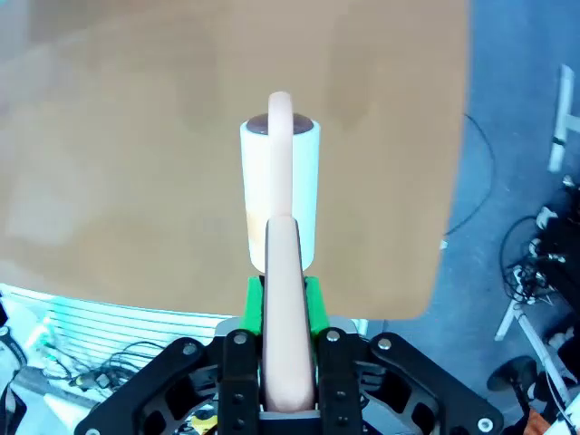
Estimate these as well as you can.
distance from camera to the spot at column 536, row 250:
49.3 inches.
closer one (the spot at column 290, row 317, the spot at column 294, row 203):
The spot at column 290, row 317.
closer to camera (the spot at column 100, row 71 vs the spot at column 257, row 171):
The spot at column 257, row 171.
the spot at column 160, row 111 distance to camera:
15.8 inches.
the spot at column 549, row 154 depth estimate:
45.1 inches.
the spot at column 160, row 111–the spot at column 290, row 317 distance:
14.8 inches.
